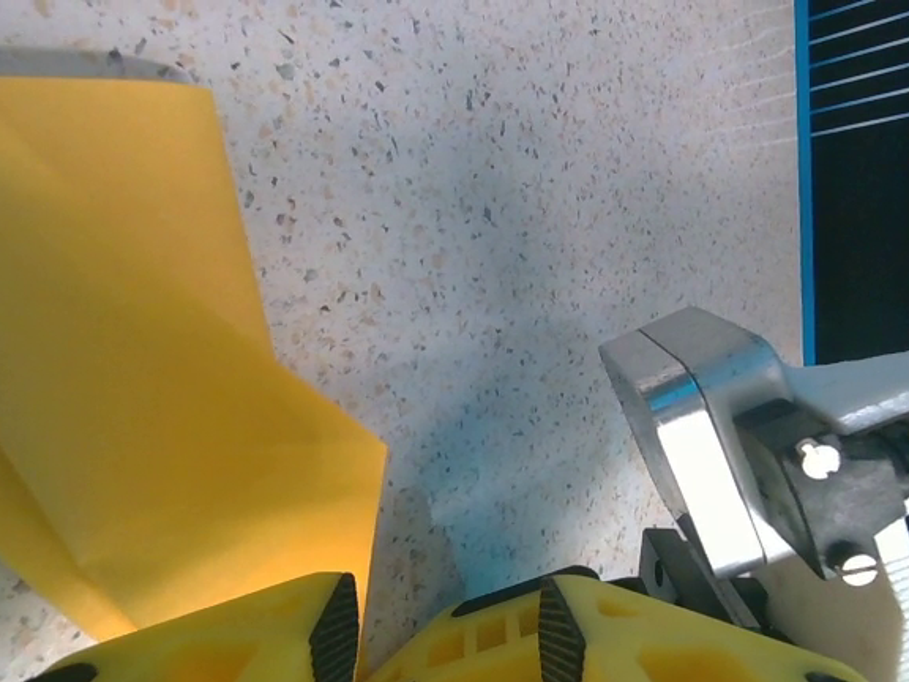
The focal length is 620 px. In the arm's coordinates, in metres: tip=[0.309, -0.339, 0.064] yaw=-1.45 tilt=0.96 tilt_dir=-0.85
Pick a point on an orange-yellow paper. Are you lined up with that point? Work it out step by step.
Orange-yellow paper: at (130, 449)
Spot straight below the gripper: (258, 543)
Error right in the image ~ -0.027 m
Error up in the image ~ 0.021 m
Image right, in the arm's axes = (cos(yaw), sin(yaw)) = (cos(-1.45), sin(-1.45)) = (0.121, -0.993)
Image up, in the arm's axes = (-sin(yaw), cos(yaw)) = (0.993, 0.121)
Move = error right * image right + error up * image up = -0.027 * (0.121, -0.993) + 0.021 * (0.993, 0.121) = (0.018, 0.029) m
Target = tip + move = (0.309, -0.339) + (0.018, 0.029) = (0.327, -0.310) m
Distance to move = sqrt(0.018**2 + 0.029**2) = 0.034 m
Lined up (within 0.02 m)? 0.034 >= 0.02, so no
